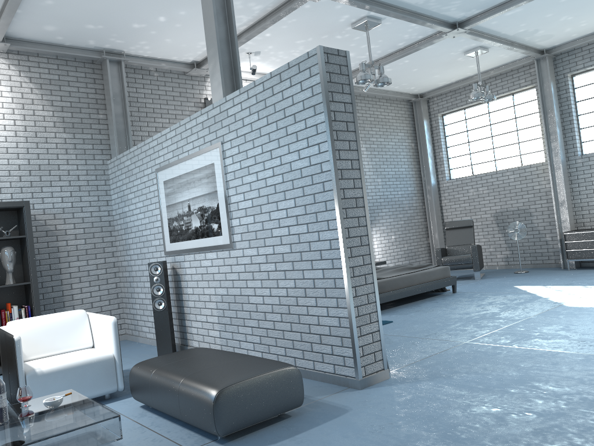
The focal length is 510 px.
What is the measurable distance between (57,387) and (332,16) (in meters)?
5.48

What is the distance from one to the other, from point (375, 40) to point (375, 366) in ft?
18.7

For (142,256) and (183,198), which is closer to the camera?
(183,198)

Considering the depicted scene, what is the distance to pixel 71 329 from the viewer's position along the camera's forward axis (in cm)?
455

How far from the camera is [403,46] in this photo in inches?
328

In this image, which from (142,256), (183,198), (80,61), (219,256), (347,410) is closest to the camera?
(347,410)

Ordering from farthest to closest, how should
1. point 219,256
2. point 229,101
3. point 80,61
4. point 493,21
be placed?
point 493,21 > point 80,61 > point 219,256 > point 229,101

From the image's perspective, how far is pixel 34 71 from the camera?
673cm

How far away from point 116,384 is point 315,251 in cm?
195

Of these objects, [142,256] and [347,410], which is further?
[142,256]

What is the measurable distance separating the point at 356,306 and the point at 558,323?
2.51 m

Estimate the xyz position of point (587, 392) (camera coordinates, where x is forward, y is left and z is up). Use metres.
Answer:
(3.11, -1.75, -1.02)

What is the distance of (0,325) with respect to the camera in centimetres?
571

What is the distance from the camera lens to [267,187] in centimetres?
437

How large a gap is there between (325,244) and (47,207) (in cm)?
448

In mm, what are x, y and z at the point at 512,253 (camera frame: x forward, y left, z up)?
(10389, -4352, -615)

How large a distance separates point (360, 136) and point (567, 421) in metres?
8.34

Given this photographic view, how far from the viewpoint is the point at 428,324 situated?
571 centimetres

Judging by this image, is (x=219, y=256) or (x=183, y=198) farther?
(x=183, y=198)

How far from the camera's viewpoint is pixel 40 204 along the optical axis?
663cm

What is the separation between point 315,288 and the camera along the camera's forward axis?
398 cm

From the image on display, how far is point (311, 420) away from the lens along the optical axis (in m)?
3.18

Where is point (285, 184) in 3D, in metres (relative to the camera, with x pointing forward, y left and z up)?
(4.18, 0.10, 0.31)
